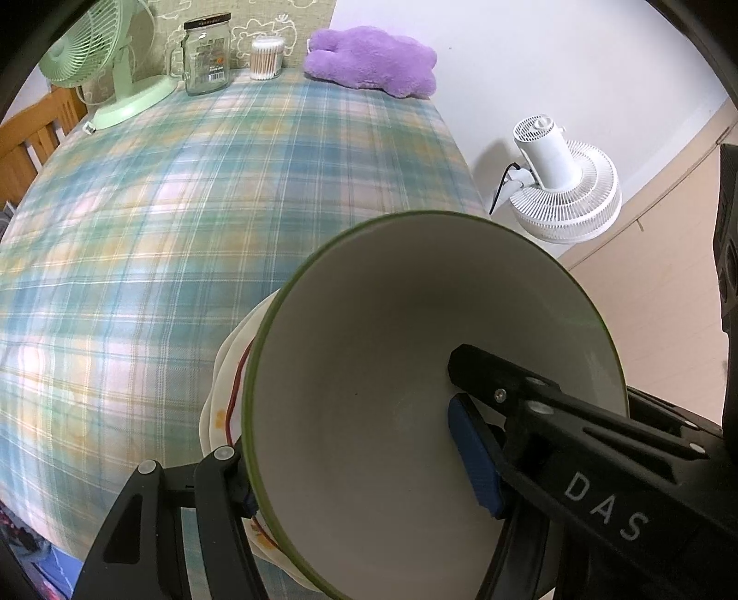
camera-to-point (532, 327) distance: 10.3 cm.
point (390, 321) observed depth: 10.7 cm.
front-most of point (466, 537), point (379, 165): Point (466, 537).
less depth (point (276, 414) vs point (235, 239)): Point (276, 414).
